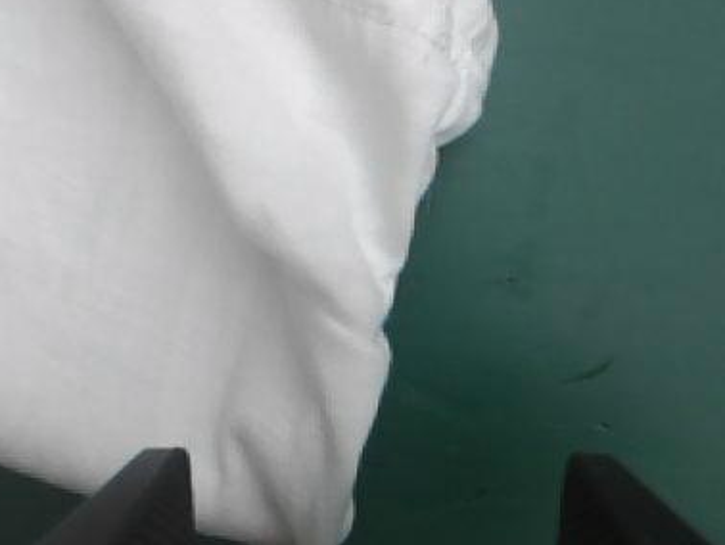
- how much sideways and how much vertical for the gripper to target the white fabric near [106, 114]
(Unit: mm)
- Left by 49 millimetres, up by 38 millimetres
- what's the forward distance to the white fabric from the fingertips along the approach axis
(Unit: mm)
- 71 millimetres
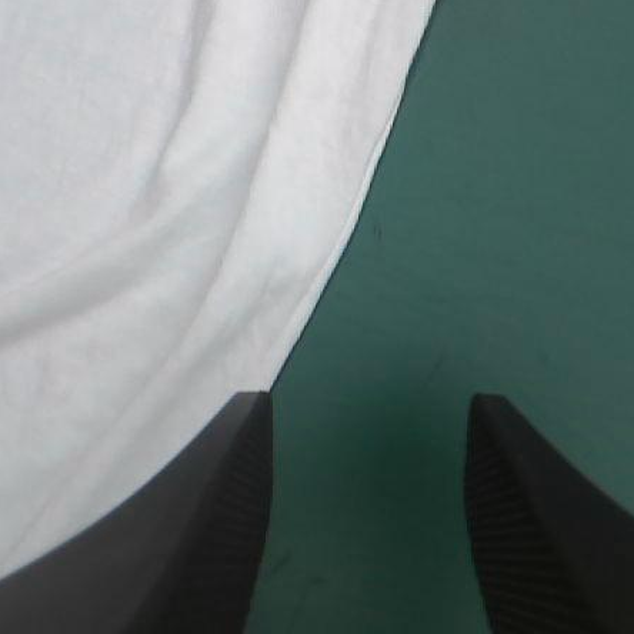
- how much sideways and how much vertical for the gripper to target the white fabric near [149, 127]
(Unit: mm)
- Left by 83 millimetres, up by 24 millimetres
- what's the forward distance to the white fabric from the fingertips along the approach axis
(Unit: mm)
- 170 millimetres
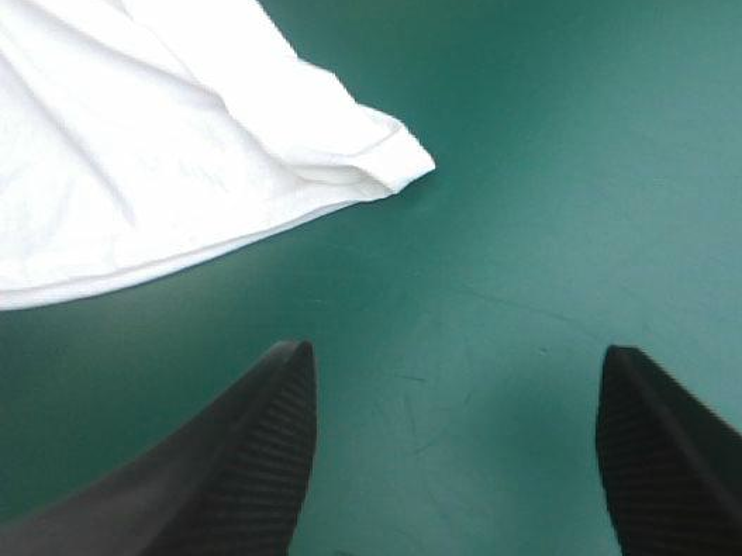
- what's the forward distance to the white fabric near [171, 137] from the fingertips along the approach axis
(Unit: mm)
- 244 millimetres
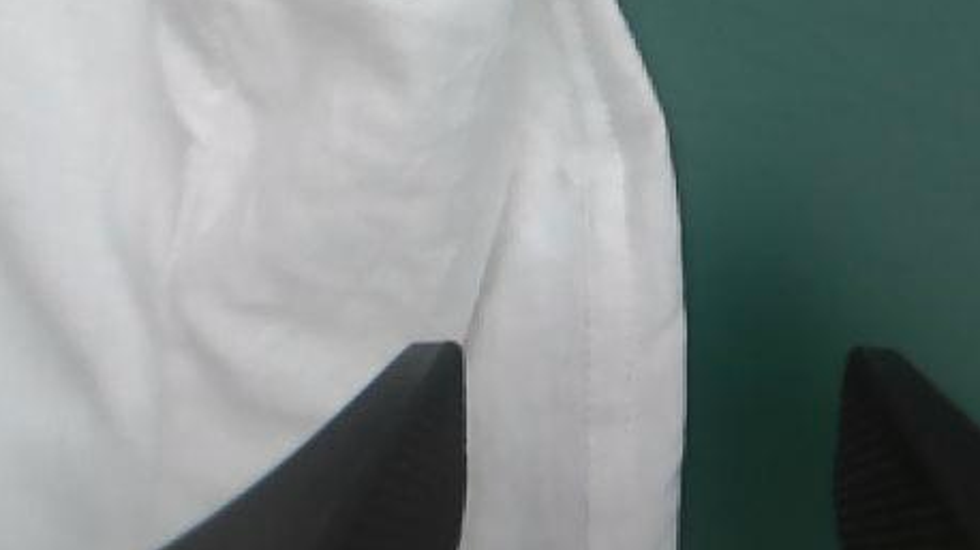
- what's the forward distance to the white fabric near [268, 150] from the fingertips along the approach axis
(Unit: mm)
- 95 millimetres
